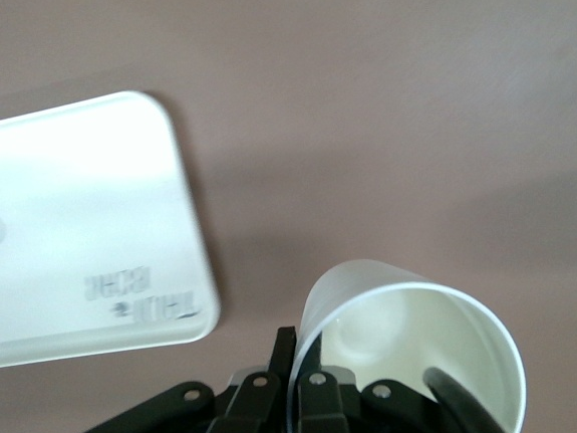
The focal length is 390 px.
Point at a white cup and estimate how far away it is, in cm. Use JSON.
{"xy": [391, 325], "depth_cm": 19.5}
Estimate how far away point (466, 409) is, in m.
0.10
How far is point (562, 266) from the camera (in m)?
0.31
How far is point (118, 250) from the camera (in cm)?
34.6
